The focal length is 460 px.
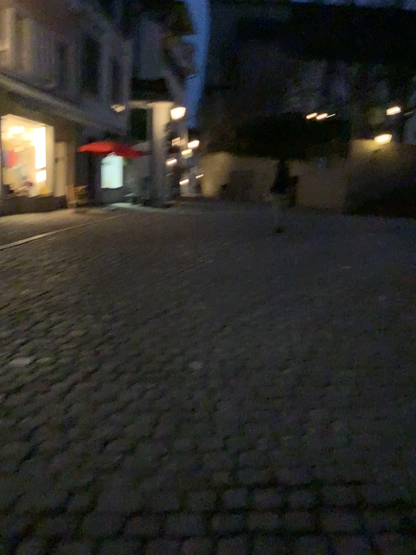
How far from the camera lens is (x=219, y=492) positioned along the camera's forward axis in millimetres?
1850

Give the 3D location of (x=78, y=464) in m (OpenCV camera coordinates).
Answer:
(-0.57, 0.85, 2.04)

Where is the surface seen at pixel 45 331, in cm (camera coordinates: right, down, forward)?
(-130, 49, 371)

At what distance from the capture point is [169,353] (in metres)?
3.23

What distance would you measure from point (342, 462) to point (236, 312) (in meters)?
2.17

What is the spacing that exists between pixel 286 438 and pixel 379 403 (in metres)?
0.65

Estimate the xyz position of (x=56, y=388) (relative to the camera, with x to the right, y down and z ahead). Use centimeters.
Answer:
(-90, 70, 275)

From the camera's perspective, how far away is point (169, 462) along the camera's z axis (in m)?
2.05

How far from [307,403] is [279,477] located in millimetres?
651

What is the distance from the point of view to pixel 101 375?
2.91 m

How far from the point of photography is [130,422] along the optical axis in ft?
7.74

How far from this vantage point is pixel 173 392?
8.75ft

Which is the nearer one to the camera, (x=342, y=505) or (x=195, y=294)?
(x=342, y=505)

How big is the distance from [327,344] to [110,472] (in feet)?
6.27

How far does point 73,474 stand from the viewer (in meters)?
1.97

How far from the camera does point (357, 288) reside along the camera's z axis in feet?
16.1

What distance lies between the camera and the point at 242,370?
2932mm

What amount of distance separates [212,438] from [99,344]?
147 cm

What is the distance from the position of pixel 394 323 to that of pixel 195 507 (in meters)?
2.62
